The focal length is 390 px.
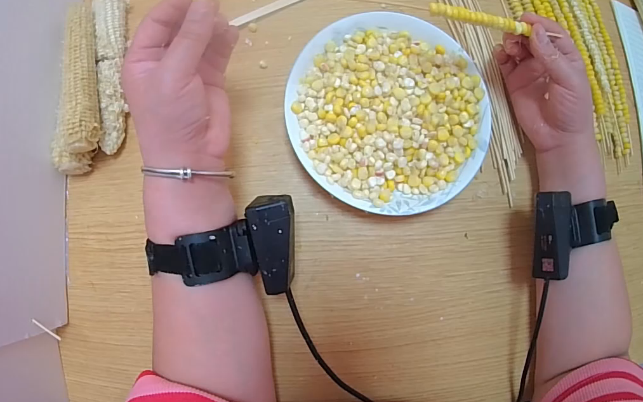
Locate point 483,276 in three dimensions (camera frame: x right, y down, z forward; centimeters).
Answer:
(15.6, 6.9, 34.2)

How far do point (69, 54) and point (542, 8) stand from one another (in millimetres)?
503

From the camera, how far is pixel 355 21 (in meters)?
0.332

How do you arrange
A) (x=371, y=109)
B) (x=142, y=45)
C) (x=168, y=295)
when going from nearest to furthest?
(x=142, y=45) < (x=168, y=295) < (x=371, y=109)

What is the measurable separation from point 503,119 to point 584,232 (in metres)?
0.133

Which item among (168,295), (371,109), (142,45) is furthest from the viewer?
(371,109)

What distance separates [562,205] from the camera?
0.882 ft

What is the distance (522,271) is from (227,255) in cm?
27.6

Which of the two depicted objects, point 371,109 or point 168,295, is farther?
point 371,109

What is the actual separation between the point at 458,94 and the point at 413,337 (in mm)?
217

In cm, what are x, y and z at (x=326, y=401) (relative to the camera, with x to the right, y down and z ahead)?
(1.2, 18.7, 33.4)

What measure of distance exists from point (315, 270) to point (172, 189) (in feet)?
0.504

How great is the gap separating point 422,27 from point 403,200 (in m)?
0.160

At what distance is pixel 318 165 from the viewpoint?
0.320 meters

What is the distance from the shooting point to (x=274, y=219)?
27.1cm

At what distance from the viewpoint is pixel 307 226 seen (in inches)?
13.66

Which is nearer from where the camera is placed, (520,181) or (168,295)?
(168,295)

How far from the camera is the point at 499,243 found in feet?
1.133

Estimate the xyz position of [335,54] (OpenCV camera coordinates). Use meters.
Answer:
(0.016, -0.130, 0.334)

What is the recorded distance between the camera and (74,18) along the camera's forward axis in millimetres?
312

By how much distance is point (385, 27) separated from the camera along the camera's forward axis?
1.102 ft

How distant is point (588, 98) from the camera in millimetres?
268
